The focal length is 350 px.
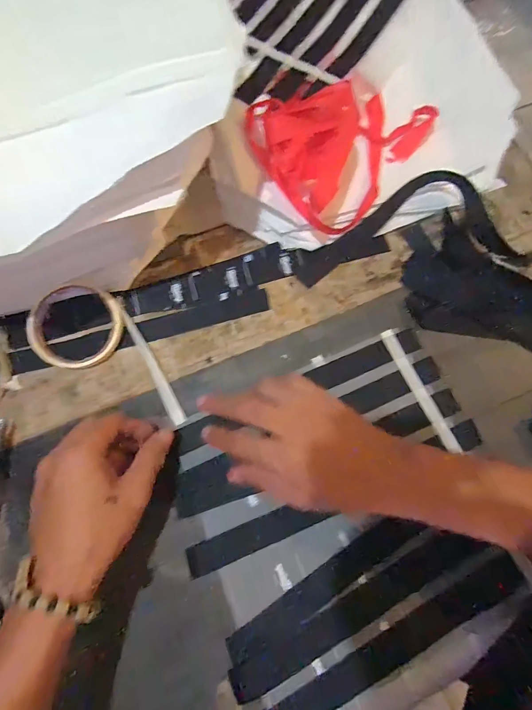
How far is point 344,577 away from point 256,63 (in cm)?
56.1

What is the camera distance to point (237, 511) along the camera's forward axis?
0.328 m

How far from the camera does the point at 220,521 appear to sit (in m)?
0.327

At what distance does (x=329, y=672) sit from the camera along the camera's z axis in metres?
0.285

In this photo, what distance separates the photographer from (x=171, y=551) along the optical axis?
1.037 feet

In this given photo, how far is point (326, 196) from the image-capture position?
388 millimetres

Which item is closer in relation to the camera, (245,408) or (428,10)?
(245,408)

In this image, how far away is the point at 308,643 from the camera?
292 millimetres

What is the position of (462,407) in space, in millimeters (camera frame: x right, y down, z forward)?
(196, 52, 354)

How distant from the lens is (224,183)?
40.0 cm

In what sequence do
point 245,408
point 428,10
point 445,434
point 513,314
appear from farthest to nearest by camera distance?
point 428,10 → point 513,314 → point 445,434 → point 245,408

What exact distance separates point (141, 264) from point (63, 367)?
0.445ft

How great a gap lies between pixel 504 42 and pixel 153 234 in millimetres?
1301

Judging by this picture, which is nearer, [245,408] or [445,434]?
[245,408]

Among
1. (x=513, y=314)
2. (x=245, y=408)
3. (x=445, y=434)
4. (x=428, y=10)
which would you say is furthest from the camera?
(x=428, y=10)

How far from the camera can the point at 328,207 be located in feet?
1.282

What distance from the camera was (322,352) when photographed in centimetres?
37.5

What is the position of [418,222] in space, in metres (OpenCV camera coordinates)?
(0.176, -0.153, 0.411)

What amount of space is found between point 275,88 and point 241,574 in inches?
20.27

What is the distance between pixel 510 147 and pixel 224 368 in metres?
0.418

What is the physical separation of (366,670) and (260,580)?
0.349 ft

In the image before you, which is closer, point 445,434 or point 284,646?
point 284,646

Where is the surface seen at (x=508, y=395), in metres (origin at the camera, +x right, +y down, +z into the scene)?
(0.245, 0.040, 0.358)
